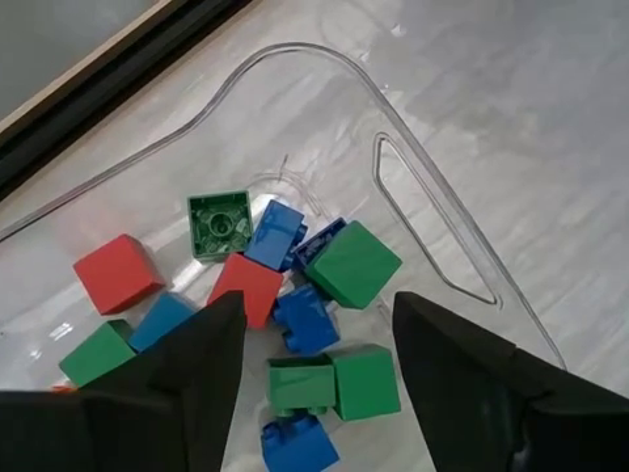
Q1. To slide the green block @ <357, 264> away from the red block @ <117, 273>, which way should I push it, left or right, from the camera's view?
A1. right

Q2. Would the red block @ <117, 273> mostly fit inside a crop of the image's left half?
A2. yes

